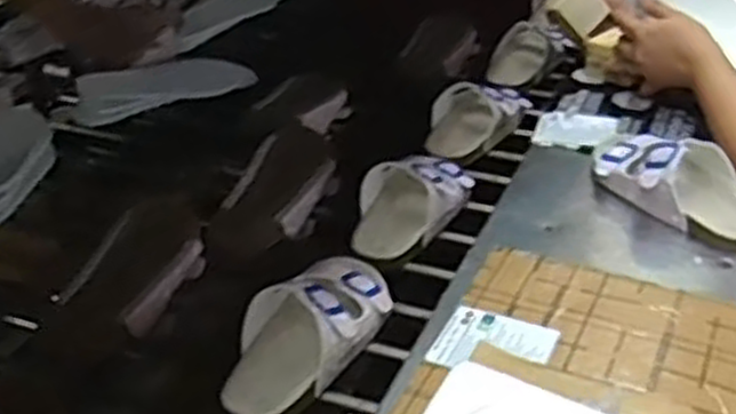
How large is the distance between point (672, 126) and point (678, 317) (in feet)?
1.240

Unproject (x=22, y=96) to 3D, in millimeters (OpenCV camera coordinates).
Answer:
(-440, -141, 1149)

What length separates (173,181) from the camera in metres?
1.053

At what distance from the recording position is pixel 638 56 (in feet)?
3.347

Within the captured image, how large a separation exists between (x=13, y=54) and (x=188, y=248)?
0.672 m

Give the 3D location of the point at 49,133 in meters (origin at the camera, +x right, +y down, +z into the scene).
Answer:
(-0.394, -0.091, 1.114)

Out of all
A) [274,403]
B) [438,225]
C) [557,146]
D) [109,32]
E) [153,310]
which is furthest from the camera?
[109,32]

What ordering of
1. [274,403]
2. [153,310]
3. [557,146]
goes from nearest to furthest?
[274,403] < [153,310] < [557,146]

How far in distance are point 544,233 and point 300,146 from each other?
310 mm

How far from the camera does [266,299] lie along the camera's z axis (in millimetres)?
723

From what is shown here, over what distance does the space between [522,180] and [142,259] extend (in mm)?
394

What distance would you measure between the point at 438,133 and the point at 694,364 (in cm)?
52.5

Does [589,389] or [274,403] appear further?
[274,403]

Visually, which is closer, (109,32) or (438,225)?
(438,225)

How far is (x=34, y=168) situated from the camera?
3.432 ft

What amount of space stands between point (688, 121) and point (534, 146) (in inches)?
7.37

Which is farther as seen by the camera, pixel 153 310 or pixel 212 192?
pixel 212 192

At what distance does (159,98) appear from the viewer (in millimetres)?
1182

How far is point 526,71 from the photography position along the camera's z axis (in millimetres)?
1276

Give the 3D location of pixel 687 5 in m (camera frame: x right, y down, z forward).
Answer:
(0.414, -0.262, 1.128)

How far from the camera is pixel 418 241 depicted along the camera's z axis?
0.871 metres

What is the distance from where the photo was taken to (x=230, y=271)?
2.815ft

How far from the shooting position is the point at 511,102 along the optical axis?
3.642 feet
